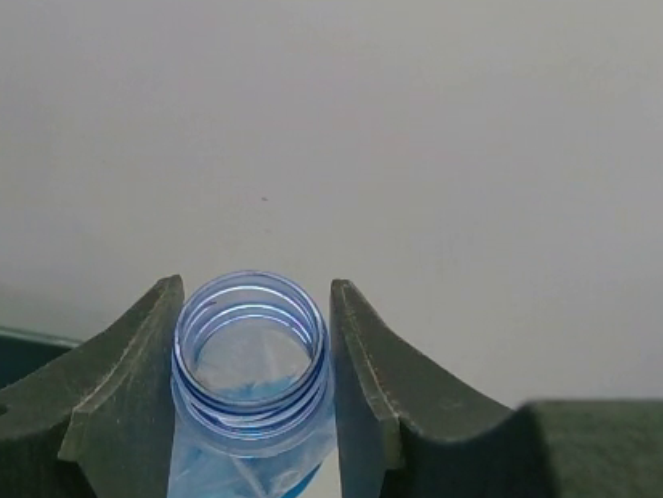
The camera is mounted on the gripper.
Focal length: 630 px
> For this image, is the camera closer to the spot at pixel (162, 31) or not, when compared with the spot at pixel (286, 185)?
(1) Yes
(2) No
(1) Yes
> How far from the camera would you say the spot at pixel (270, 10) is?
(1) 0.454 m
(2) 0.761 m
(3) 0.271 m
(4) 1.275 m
(1) 0.454 m
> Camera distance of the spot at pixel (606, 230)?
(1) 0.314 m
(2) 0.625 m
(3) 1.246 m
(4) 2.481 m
(2) 0.625 m
